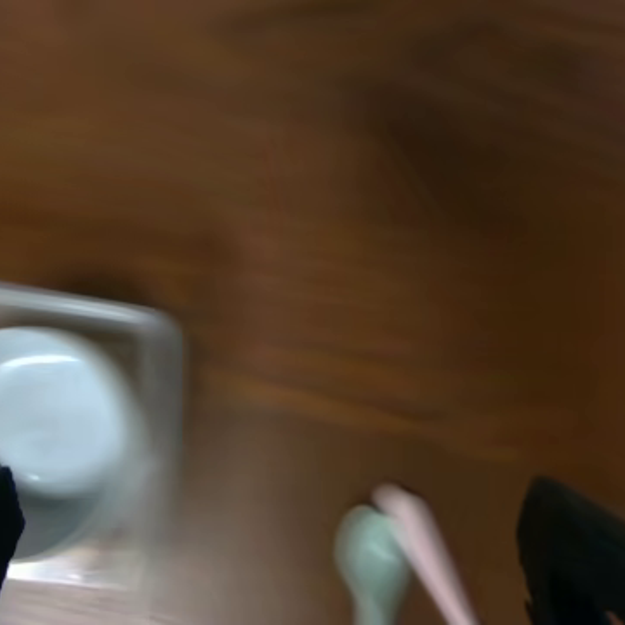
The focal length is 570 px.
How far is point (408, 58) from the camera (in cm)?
37.8
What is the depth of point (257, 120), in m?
0.372
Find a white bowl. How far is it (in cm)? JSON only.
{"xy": [19, 401], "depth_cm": 33.1}
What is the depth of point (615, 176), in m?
0.379
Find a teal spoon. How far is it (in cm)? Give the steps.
Position in the image: (372, 561)
Edge pixels: (342, 575), (403, 556)
Span in pixels = √((403 - 342)² + (575 - 556)²) = 64 px
True span ≈ 4.1 cm
Depth = focal length × true span / span in pixels = 570 × 4.1 / 64 = 36.5 cm
